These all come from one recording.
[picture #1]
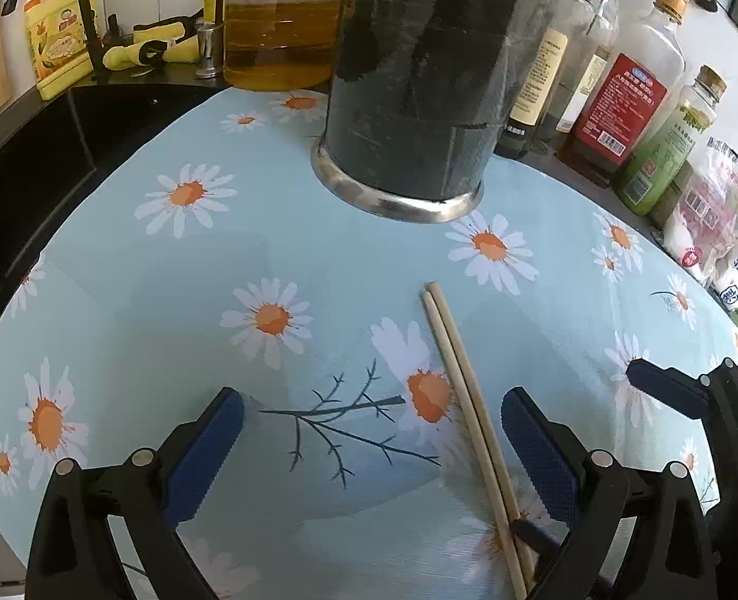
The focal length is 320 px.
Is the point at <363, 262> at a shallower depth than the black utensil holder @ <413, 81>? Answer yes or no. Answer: no
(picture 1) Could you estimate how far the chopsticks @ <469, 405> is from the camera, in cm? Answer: about 12.9 centimetres
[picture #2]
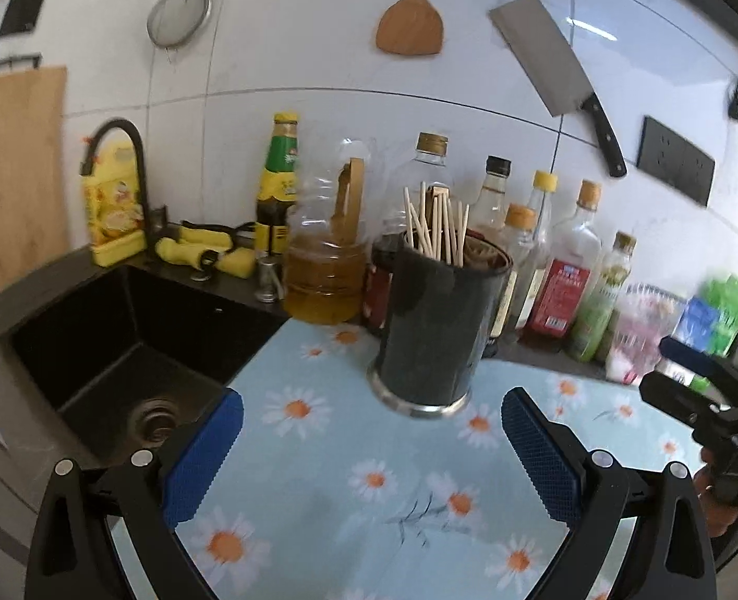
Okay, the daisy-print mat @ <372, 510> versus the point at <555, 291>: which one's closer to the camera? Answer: the daisy-print mat @ <372, 510>
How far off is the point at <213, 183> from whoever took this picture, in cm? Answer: about 53.5 centimetres
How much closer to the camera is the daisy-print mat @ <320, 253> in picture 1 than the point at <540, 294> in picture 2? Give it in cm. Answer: 24.8 centimetres
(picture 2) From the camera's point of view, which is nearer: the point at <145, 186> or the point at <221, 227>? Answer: the point at <145, 186>
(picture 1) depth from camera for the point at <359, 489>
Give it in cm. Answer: about 10.6 centimetres
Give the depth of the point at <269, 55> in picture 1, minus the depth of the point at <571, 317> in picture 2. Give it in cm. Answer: -18.7 centimetres
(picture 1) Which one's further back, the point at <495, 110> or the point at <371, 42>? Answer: the point at <495, 110>
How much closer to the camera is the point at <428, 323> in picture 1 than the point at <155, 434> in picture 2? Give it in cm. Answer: 27.0 centimetres
